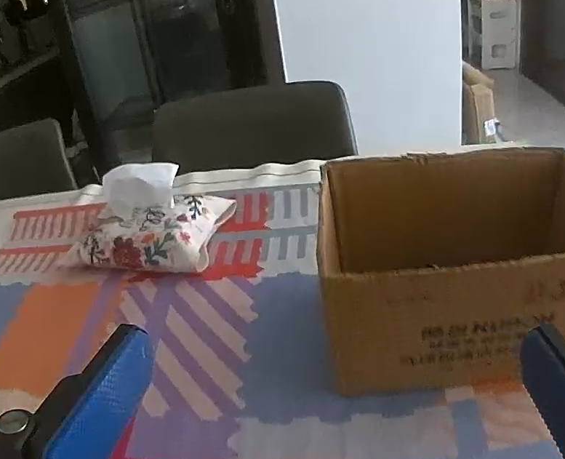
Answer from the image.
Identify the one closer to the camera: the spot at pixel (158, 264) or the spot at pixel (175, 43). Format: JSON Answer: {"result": "spot at pixel (158, 264)"}
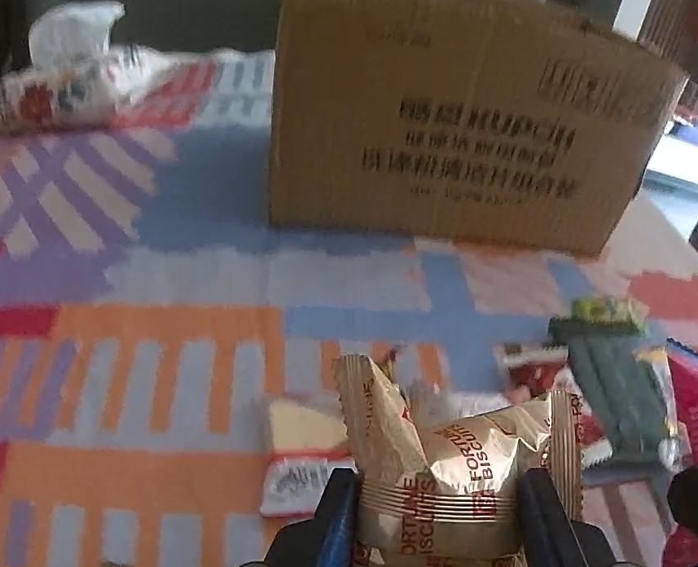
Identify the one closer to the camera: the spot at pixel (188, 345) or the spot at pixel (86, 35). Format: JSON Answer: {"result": "spot at pixel (188, 345)"}
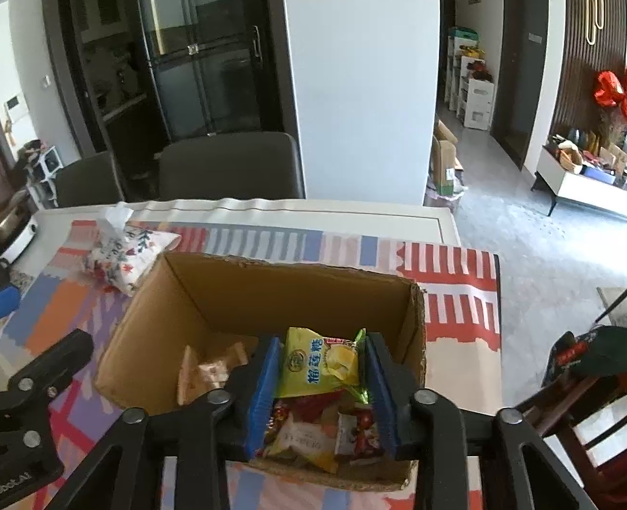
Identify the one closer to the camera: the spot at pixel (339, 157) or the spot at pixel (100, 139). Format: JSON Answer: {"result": "spot at pixel (339, 157)"}
